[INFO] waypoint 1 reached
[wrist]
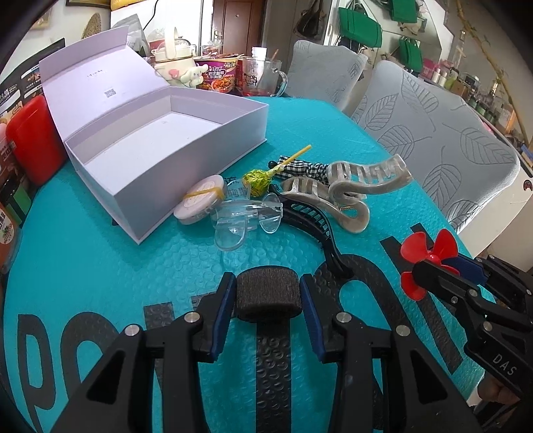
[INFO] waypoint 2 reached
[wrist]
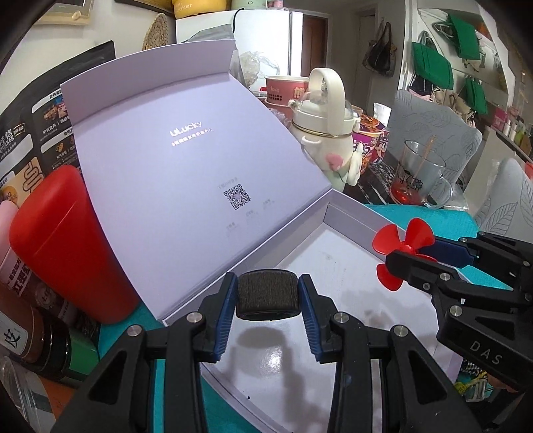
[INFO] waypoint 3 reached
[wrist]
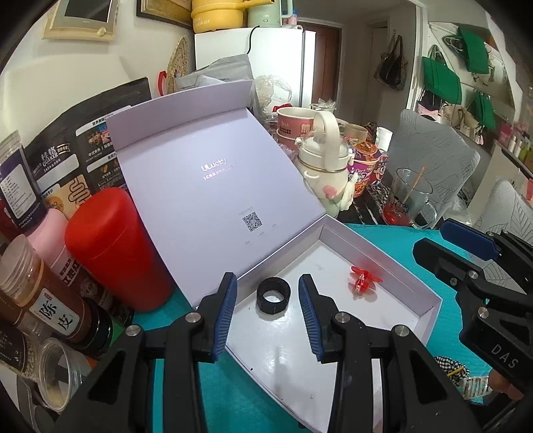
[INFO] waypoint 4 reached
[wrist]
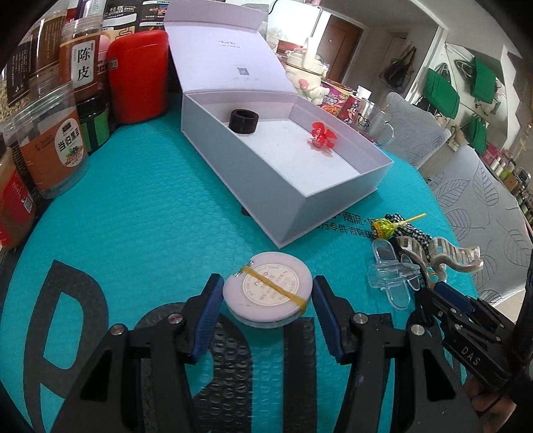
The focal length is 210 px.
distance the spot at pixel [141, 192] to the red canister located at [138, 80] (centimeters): 19
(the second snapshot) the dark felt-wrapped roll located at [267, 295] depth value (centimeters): 11
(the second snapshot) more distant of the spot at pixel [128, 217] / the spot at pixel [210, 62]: spot at pixel [210, 62]
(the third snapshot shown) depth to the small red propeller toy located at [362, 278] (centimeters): 25
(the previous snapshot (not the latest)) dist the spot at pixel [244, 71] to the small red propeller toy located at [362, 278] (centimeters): 47
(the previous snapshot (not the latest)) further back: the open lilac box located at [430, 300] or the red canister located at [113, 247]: open lilac box
